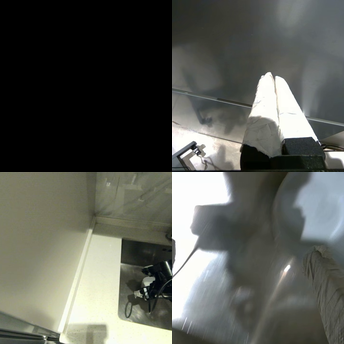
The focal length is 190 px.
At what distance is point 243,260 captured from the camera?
0.795ft

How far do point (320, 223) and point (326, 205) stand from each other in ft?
0.066

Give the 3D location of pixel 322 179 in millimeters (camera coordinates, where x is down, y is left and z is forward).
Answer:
(-83, -66, 214)

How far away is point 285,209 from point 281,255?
0.181ft

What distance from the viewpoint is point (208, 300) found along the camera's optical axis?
23.1 centimetres

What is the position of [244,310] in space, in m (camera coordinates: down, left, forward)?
(0.070, 0.018, 0.252)

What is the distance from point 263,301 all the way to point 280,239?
8.4 cm

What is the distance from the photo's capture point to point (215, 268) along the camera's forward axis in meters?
0.234

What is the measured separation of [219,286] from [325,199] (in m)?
0.156

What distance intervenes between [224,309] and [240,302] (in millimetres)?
23

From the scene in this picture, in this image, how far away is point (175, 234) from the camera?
0.694 ft

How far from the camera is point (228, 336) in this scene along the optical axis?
26.1 centimetres

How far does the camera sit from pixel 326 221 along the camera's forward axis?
0.762 ft

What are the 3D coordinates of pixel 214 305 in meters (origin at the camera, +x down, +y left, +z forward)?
(0.061, 0.056, 0.236)

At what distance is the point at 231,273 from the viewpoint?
0.234 meters

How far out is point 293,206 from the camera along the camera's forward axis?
0.721 ft

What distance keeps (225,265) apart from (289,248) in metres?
0.082

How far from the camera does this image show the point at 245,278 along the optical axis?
0.240m
